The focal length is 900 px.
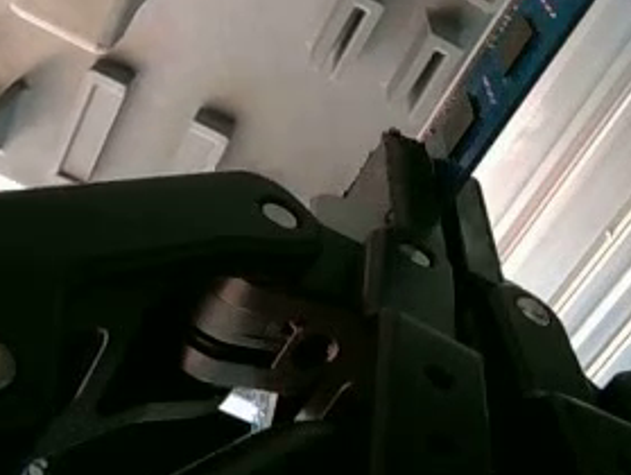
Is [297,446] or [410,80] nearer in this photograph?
[297,446]

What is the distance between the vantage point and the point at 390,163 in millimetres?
159

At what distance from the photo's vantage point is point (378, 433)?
85 millimetres

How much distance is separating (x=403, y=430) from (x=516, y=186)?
337 mm

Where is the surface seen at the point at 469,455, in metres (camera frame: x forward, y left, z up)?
(0.087, -0.015, -0.021)

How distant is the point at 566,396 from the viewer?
103 millimetres

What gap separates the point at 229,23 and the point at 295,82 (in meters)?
0.036

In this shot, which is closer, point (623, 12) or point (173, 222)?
point (173, 222)

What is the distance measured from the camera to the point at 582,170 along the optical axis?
1.324 feet

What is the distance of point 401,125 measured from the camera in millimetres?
392

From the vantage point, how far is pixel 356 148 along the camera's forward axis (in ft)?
1.310

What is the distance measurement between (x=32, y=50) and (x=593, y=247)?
0.880ft

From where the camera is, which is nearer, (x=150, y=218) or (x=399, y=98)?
(x=150, y=218)

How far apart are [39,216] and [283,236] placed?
3.3 centimetres

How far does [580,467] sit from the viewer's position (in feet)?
0.299

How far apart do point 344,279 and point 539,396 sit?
0.032m

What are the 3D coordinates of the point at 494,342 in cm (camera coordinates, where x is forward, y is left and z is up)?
(12.4, -2.5, -1.5)

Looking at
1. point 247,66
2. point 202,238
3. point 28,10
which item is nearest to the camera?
point 202,238

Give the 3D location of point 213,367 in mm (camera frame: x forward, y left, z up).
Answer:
(114, 13, -17)

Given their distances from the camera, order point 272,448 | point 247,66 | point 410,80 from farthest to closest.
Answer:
1. point 247,66
2. point 410,80
3. point 272,448

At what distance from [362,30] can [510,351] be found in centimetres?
25.1

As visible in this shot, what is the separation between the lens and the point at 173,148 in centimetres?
40.4

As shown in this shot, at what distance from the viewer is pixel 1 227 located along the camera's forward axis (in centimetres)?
9.3
